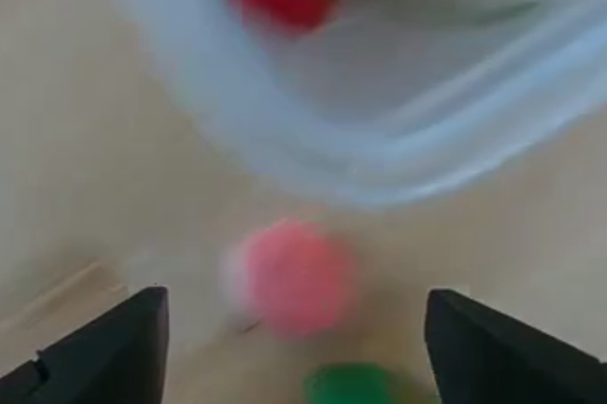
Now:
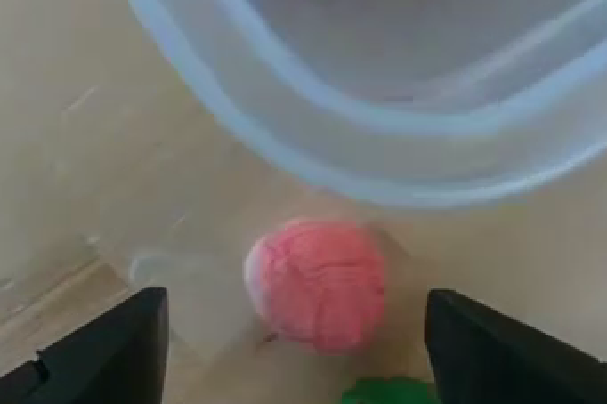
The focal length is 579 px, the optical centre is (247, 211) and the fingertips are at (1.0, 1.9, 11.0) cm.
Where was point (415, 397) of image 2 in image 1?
[377, 380]
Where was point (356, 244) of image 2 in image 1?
[325, 245]
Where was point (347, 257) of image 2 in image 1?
[317, 256]
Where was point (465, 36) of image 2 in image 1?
[415, 76]
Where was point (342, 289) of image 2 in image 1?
[313, 284]
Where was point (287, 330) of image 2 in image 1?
[265, 320]
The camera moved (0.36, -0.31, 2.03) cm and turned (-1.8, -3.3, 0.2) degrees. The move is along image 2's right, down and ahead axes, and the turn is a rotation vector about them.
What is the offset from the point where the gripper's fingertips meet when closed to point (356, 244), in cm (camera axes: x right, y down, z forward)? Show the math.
Same point in image 1: (325, 245)
Lens distortion: small
Without the rotation = (325, 245) rotated by (1.8, 3.3, -0.2) degrees = (359, 227)
Disparity in y = 227 - 244 = -17 px
Pixels from centre = 227 - 211 = 16 px
Depth = (focal length * move down - pixels from centre * move ahead) / disparity = (579 * (-0.31) - 16 * 2.03) / (-17) = (-179.49 - 32.48) / (-17) = -211.97 / (-17) = 12.5 cm
Right of the camera = (x - centre x) * depth / focal length = (356 - 247) * 12.5 / 579 = 2.4 cm
Down from the camera = (y - centre y) * depth / focal length = (244 - 211) * 12.5 / 579 = 0.7 cm
Offset = (right, down, depth) - fingertips = (2.4, 0.7, 12.5) - (1.0, 1.9, 11.0) = (1.4, -1.2, 1.5) cm
Would closing now pinch that exact spot? no
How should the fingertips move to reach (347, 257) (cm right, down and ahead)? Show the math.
Same point in image 1: (317, 256)
Lens distortion: small
Without the rotation = (317, 256) rotated by (1.8, 3.3, -0.2) degrees = (351, 238)
Disparity in y = 238 - 257 = -19 px
Pixels from centre = 238 - 211 = 27 px
Depth = (focal length * move down - pixels from centre * move ahead) / disparity = (579 * (-0.31) - 27 * 2.03) / (-19) = (-179.49 - 54.81) / (-19) = -234.3 / (-19) = 12.3 cm
Right of the camera = (x - centre x) * depth / focal length = (347 - 247) * 12.3 / 579 = 2.1 cm
Down from the camera = (y - centre y) * depth / focal length = (257 - 211) * 12.3 / 579 = 1.0 cm
Offset = (right, down, depth) - fingertips = (2.1, 1.0, 12.3) - (1.0, 1.9, 11.0) = (1.1, -0.9, 1.3) cm
Would closing now pinch that exact spot? no
